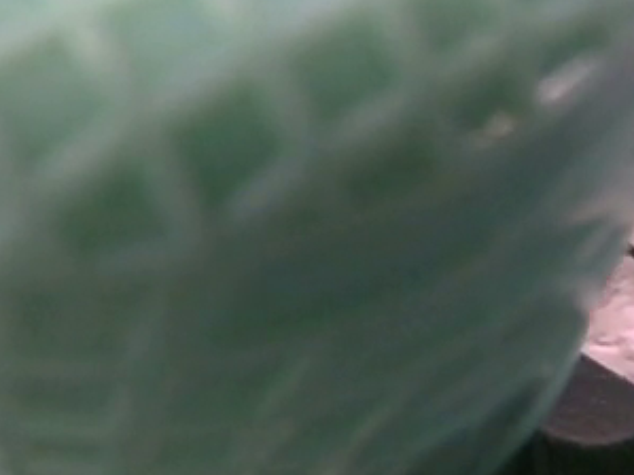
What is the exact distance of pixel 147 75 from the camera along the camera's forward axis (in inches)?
1.70

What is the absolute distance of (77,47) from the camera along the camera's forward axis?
1.69 inches

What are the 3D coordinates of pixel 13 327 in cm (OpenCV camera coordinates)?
(-1.7, 0.5, 4.8)

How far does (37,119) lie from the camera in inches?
1.70

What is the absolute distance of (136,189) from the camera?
4.4 centimetres

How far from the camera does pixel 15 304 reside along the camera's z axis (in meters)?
0.047

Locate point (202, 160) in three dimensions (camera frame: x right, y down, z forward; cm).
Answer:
(-0.6, -0.4, 4.5)

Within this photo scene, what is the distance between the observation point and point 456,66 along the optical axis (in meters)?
0.047

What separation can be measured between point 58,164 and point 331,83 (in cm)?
1.5

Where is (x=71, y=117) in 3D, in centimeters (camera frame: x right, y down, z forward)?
(-1.3, -0.6, 4.3)

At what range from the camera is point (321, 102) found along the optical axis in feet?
0.148

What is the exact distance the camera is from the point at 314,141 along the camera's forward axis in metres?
0.046

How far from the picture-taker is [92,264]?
0.046 metres

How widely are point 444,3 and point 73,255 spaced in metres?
0.025
